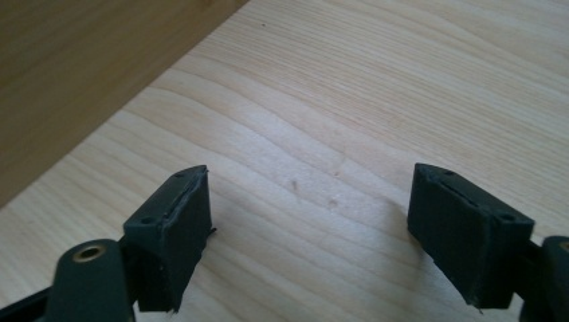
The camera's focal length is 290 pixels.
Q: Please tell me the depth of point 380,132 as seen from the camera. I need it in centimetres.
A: 12.4 centimetres
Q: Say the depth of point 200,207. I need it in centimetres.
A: 8.1 centimetres
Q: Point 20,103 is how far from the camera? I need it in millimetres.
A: 97 millimetres
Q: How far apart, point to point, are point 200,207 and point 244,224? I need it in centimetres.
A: 2.7 centimetres
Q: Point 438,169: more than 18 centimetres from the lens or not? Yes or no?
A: no
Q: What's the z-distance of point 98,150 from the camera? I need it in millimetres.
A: 120 millimetres
